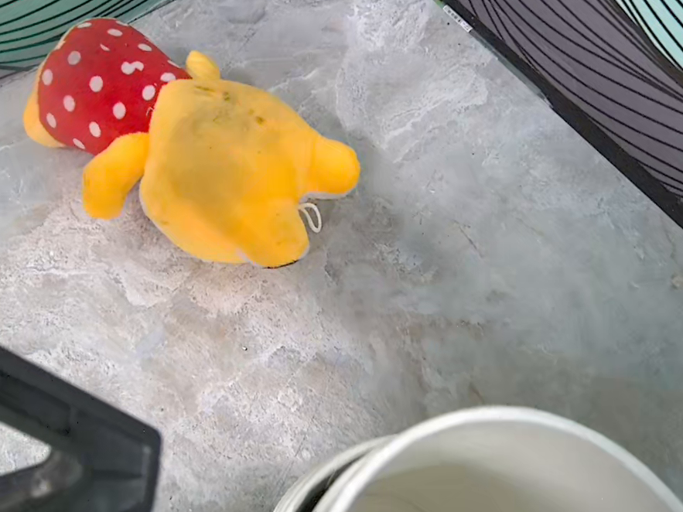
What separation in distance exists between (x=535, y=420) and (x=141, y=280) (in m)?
0.278

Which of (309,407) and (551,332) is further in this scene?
(551,332)

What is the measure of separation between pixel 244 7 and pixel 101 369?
0.296 meters

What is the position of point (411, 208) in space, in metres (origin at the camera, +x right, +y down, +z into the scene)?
(0.049, -0.031, 0.380)

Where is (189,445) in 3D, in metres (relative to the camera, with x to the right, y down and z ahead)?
(-0.087, 0.101, 0.290)

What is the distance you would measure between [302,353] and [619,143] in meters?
0.324

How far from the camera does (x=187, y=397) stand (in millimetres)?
300

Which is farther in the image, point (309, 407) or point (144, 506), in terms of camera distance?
point (309, 407)

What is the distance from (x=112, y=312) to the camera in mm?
314

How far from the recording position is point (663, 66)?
40.6 centimetres

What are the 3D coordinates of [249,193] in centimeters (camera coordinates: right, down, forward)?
(-4.9, -3.0, 27.8)

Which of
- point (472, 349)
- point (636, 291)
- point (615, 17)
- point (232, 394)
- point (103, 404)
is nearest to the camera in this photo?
point (103, 404)

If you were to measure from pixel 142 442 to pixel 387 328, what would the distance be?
256 millimetres

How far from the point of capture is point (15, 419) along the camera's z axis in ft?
0.257

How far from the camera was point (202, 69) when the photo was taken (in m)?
0.345

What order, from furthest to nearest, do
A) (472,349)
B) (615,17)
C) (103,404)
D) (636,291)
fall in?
(615,17), (636,291), (472,349), (103,404)

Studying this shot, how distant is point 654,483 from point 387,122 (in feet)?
1.104

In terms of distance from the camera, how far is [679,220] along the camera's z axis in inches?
16.83

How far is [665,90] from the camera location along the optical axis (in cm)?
41.4

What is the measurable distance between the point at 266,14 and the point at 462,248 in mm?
243

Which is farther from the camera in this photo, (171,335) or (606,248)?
(606,248)

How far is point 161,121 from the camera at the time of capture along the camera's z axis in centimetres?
29.2

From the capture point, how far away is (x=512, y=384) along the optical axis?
0.336 meters
